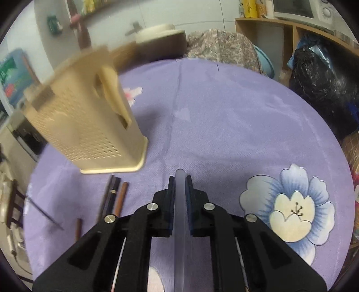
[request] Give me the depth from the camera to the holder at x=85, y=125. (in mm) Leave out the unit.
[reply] 114
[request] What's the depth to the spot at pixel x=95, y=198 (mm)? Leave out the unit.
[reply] 161
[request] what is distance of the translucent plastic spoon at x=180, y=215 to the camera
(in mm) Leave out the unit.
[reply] 113
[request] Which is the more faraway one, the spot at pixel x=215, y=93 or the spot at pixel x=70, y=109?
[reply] spot at pixel x=215, y=93
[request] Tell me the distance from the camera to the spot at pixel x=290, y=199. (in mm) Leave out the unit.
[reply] 107
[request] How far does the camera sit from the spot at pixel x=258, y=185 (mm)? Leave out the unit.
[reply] 130
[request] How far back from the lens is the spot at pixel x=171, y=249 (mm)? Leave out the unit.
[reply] 108
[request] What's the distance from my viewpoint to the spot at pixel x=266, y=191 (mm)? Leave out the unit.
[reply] 123
